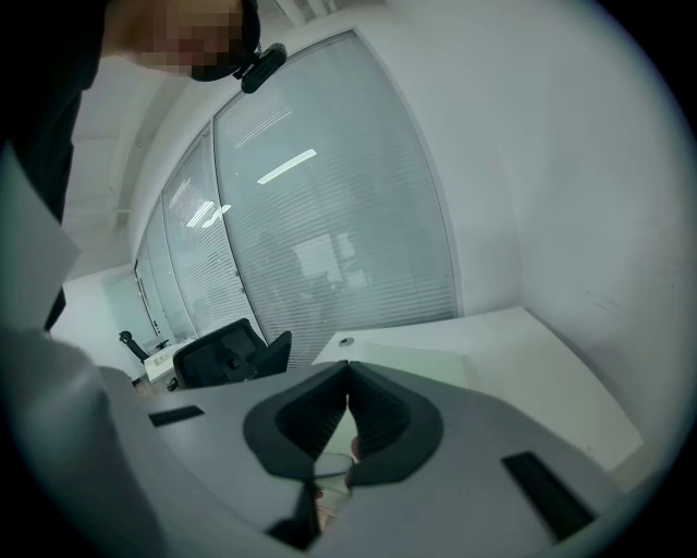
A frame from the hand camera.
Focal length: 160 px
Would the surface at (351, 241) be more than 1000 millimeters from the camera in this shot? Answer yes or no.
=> No.
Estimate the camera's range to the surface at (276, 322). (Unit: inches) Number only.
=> 33.5
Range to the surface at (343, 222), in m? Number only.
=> 0.619
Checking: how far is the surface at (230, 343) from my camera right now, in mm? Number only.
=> 427
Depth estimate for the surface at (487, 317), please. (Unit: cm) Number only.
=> 48.0
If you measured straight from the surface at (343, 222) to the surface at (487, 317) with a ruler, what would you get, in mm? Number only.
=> 643
